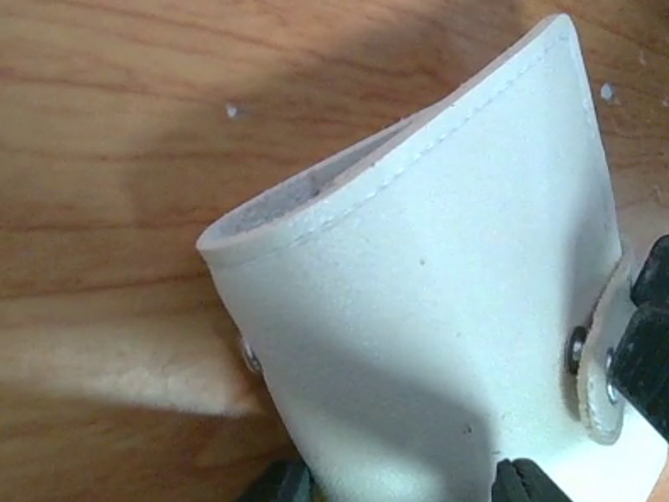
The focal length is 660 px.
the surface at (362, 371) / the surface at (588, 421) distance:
53mm
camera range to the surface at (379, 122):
101mm
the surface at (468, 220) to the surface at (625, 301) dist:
50mm
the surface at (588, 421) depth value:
112mm
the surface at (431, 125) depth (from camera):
83mm
